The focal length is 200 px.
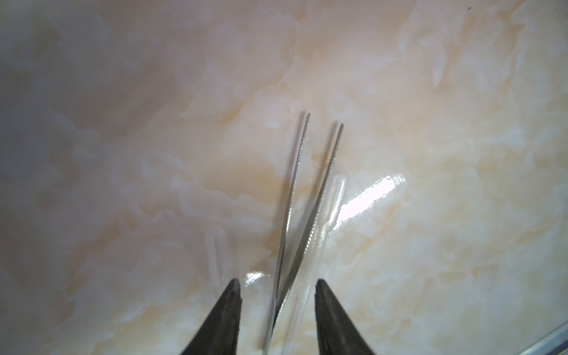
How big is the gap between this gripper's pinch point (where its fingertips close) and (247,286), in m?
0.035

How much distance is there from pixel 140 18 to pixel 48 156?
8.5cm

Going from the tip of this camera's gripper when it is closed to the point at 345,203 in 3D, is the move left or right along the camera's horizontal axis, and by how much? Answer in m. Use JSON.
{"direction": "right", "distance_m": 0.042}

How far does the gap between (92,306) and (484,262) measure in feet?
0.811

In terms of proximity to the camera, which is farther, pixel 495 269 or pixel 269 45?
pixel 495 269

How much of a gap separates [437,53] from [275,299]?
0.549 ft

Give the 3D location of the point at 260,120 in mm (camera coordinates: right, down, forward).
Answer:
(-10, -29, 112)

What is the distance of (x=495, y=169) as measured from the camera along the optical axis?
0.410 ft

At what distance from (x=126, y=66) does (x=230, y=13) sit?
0.061 m

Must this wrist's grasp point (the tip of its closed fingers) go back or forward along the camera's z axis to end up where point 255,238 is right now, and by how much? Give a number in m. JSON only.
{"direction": "forward", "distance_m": 0.025}

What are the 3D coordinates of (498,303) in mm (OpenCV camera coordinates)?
(151, 80, 135)

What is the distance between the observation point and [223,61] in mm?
108

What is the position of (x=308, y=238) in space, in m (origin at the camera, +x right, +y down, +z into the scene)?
(0.019, 0.035, 0.121)

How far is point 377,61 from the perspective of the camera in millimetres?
113

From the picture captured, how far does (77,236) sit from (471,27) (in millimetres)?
252

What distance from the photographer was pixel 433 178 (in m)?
0.123

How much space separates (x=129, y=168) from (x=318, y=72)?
4.58 inches

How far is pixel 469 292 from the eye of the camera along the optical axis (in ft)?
0.436

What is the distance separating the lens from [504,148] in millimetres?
124

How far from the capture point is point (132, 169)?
11.0 centimetres

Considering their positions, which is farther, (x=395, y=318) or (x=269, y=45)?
(x=395, y=318)

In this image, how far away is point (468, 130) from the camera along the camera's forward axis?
0.397 ft

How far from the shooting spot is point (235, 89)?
0.110 m

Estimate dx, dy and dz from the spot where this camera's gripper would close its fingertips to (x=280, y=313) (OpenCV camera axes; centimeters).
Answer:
(0.3, 3.0, 3.1)
